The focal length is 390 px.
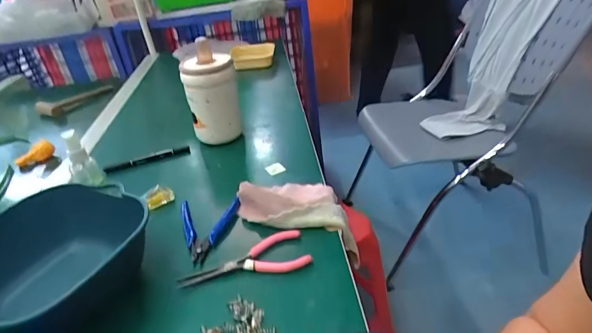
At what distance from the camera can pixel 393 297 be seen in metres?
1.327

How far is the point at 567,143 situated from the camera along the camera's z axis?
126.4cm

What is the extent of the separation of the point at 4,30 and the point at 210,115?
3.970ft

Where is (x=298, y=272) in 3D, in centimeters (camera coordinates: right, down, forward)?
(0.3, 11.3, 41.4)

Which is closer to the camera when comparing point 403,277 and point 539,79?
point 539,79

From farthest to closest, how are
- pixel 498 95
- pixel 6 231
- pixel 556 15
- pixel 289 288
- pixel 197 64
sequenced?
pixel 498 95
pixel 556 15
pixel 197 64
pixel 6 231
pixel 289 288

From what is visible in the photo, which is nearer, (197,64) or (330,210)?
(330,210)

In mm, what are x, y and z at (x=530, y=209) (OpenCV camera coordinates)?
(790, 145, 1313)

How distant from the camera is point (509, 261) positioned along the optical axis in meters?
1.376

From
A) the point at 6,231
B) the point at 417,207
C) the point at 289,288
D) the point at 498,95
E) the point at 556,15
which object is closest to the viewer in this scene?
the point at 289,288

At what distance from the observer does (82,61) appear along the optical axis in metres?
1.779

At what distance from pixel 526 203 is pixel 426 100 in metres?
0.508

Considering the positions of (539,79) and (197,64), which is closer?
(197,64)

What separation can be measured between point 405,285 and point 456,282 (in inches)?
7.52

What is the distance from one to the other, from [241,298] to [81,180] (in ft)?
0.974

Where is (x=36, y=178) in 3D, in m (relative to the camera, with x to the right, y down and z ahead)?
(-0.493, 0.023, 0.728)

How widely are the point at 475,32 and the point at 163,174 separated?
1.412m

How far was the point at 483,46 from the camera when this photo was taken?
1.437 m

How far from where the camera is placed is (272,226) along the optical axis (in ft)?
1.550

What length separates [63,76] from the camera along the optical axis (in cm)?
184.6

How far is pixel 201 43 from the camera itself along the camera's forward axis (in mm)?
609

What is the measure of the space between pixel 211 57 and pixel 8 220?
0.362 metres

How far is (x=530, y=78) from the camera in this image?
119.2 centimetres
